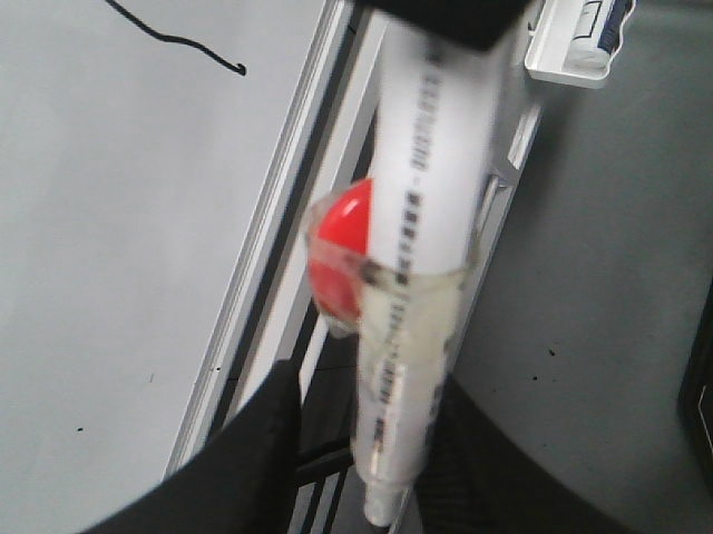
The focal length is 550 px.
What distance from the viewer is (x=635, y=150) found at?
94.6 centimetres

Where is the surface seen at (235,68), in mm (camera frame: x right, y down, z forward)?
(-54, -79, 247)

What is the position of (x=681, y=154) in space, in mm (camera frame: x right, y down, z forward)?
(534, -150, 916)

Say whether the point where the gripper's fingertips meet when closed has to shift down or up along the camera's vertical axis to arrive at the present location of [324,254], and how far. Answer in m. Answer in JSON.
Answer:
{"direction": "up", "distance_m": 0.032}

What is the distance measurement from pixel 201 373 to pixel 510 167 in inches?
17.94

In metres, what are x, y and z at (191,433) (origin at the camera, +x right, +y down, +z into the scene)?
(-0.088, 0.100, 0.293)

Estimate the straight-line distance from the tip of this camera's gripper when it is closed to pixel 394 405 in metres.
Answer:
0.035

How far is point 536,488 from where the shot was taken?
72 millimetres

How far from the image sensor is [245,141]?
10.45 inches

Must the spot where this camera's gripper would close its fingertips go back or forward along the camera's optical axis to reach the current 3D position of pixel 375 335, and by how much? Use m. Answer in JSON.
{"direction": "back", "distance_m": 0.038}

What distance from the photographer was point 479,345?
1.033 meters

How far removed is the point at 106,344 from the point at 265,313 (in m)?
0.112

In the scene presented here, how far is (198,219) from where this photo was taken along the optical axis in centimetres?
25.5

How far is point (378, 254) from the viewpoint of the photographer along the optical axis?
0.070 m

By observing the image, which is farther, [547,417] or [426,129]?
[547,417]

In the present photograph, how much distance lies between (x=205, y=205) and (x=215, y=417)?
129 mm

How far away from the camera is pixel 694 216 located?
35.27 inches

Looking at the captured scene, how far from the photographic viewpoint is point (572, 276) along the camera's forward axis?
3.183 ft

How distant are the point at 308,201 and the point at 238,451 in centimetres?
25.7

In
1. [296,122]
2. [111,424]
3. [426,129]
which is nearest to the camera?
[426,129]

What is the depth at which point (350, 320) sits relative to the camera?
89mm

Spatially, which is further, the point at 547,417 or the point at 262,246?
the point at 547,417

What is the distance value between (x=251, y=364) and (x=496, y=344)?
76.4cm

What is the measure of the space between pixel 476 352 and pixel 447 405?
97.9 centimetres

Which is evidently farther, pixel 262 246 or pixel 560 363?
pixel 560 363

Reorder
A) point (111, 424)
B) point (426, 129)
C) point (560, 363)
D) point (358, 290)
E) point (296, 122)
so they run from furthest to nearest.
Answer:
point (560, 363)
point (296, 122)
point (111, 424)
point (358, 290)
point (426, 129)

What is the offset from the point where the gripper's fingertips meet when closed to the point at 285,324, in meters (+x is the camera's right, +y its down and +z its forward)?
(-0.043, 0.015, 0.218)
